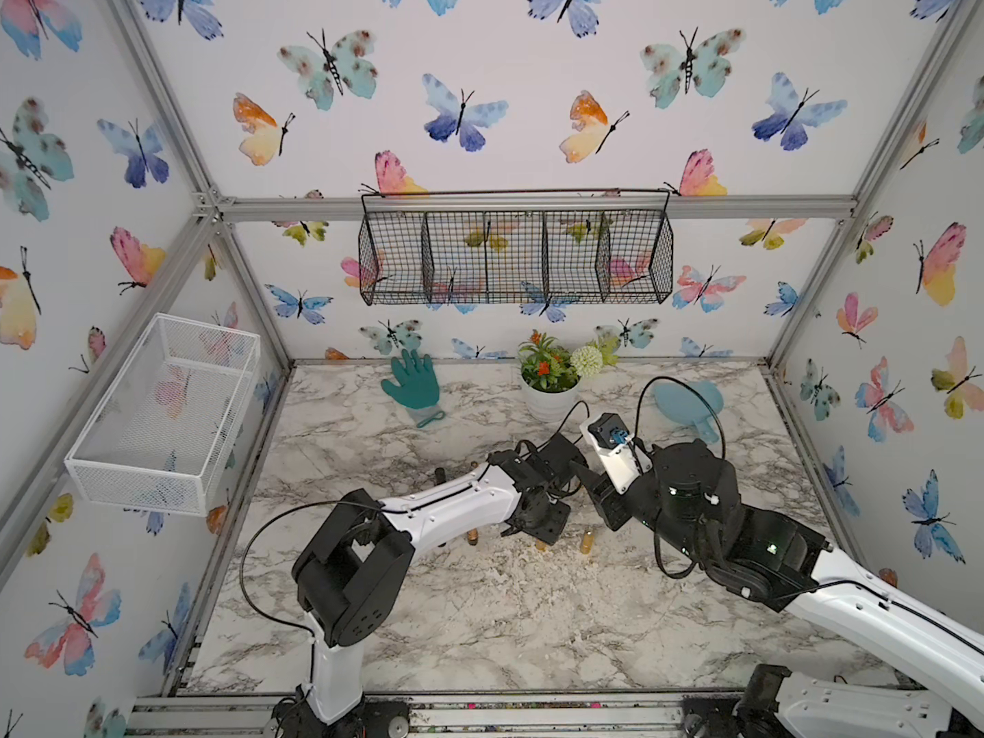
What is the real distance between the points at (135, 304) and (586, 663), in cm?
87.7
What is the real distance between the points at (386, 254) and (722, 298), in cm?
72.9
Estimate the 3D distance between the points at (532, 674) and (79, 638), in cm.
63.1
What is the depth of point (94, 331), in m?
0.73
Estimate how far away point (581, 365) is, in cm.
100.7
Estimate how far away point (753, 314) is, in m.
1.18
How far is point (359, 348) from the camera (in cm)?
125.0
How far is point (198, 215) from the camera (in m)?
0.92
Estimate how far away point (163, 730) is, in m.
0.77
